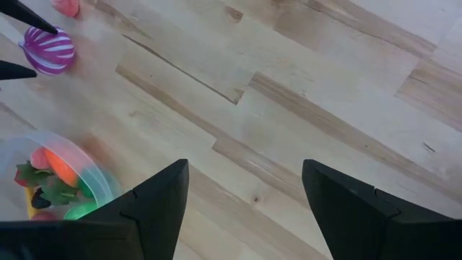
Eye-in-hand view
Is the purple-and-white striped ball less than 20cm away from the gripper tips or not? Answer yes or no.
no
